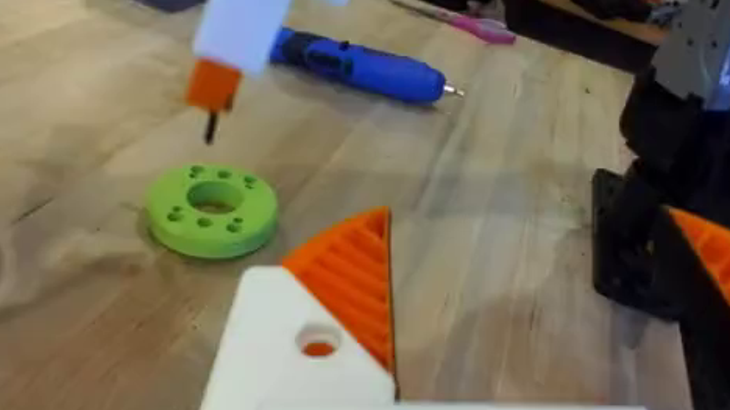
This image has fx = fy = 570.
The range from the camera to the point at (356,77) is 615 mm.
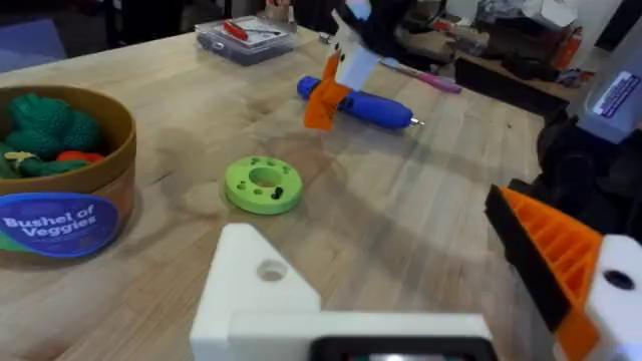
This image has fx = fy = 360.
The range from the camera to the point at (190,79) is 618 mm.
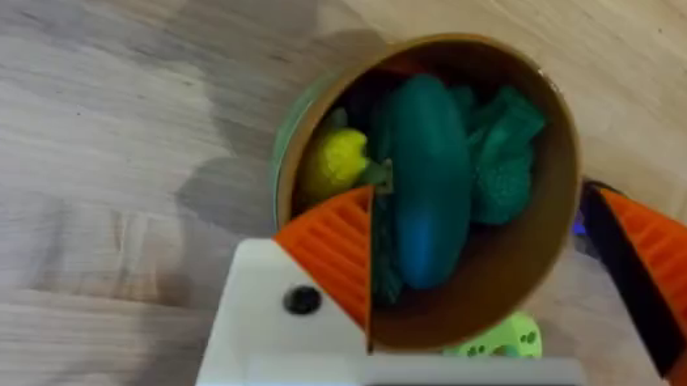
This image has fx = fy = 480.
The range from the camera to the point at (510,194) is 211 mm.
